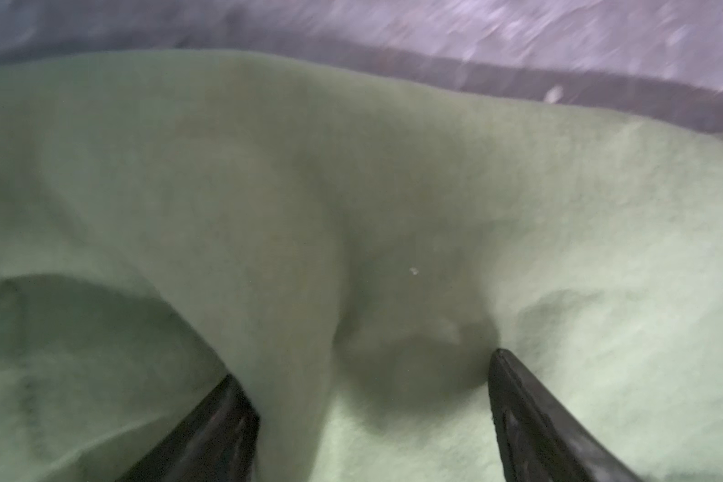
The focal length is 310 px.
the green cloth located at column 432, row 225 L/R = right
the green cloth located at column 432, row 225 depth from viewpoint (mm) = 91
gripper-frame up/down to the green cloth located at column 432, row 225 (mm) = up 41
